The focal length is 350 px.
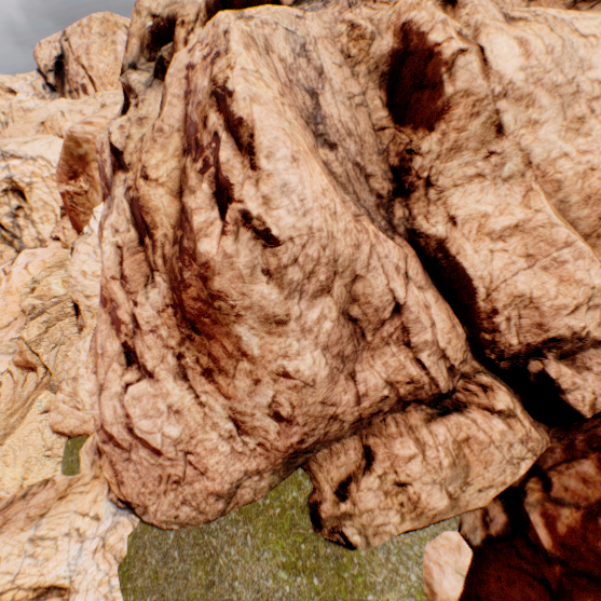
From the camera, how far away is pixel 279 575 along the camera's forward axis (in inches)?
179

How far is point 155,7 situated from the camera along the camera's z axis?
7.21m

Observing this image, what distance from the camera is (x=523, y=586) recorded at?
3.48 meters

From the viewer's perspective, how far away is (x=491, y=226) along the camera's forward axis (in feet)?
14.3

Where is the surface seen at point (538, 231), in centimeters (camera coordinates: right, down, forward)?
(289, -83, 420)

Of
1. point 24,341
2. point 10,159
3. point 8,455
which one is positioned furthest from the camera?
point 10,159

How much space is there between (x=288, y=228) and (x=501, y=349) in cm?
326

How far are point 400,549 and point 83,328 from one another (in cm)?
805

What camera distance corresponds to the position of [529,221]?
4.23 metres

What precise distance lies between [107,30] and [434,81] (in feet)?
343

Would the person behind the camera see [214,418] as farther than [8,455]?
No

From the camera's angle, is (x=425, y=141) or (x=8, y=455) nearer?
(x=425, y=141)

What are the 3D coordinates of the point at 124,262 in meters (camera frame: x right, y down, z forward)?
(-2.74, -0.58, 5.44)

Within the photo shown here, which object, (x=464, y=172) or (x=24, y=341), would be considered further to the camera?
(x=24, y=341)

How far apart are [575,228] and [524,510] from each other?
3.49 metres

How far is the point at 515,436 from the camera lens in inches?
169

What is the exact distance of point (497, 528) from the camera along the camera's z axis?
400 centimetres

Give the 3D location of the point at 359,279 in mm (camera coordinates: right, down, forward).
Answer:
(718, -238, 4172)

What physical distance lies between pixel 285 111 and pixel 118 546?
7609 millimetres

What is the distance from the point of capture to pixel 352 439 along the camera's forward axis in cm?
474

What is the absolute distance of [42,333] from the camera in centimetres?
917

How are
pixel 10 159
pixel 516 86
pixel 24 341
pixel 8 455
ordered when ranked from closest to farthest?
pixel 516 86, pixel 8 455, pixel 24 341, pixel 10 159

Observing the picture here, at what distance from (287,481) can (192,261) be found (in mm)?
3475
